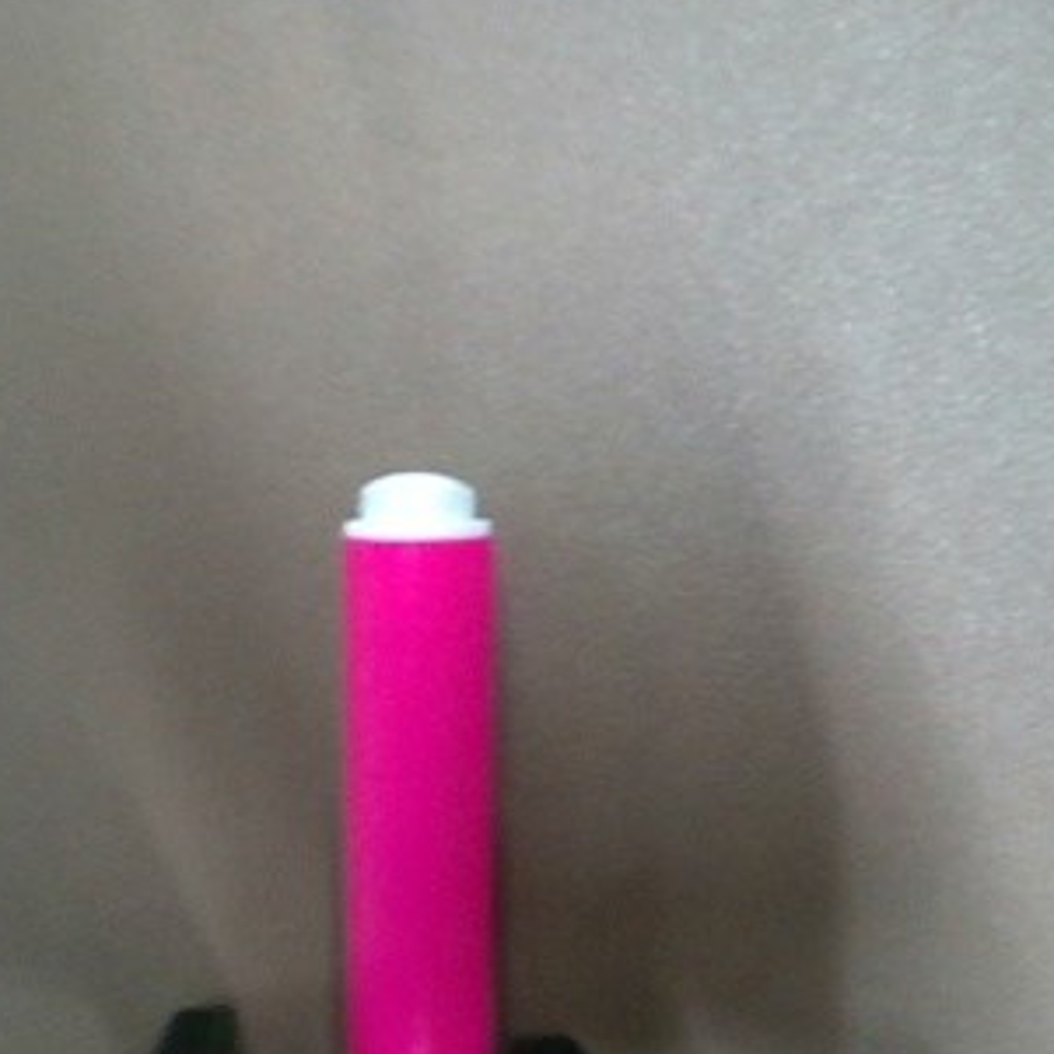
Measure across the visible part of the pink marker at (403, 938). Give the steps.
Physical span ≈ 1.4 cm
Edges: (348, 938), (491, 938)
Span in the image = 491 - 348 = 143 px
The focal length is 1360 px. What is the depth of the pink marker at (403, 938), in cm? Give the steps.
Depth = focal length * physical span / span in the image = 1360 * 1.4 / 143 = 13.3 cm
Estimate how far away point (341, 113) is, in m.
0.139
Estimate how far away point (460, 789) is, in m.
0.131
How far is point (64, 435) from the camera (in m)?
0.146
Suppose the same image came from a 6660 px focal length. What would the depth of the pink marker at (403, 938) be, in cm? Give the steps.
Depth = focal length * physical span / span in the image = 6660 * 1.4 / 143 = 65.2 cm
